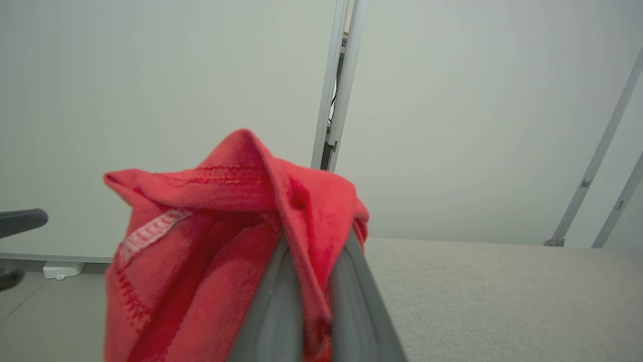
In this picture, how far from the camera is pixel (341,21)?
Roughly 60.8cm.

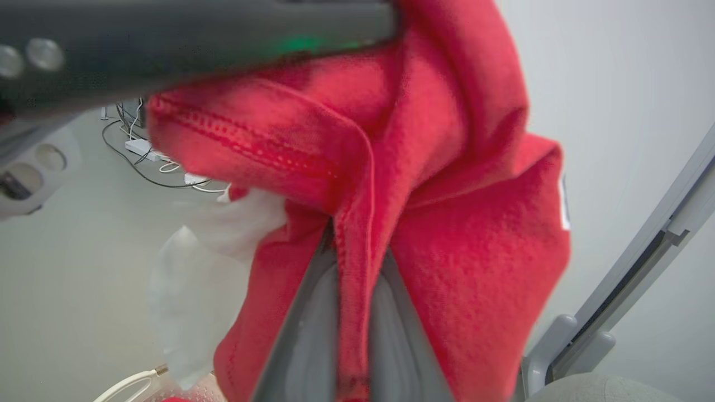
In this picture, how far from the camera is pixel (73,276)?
Roughly 65.6cm.

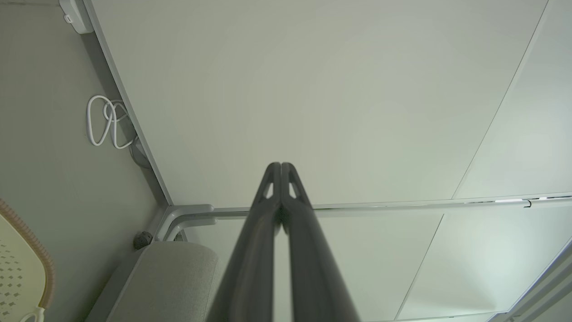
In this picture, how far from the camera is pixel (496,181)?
Roughly 85.9cm.

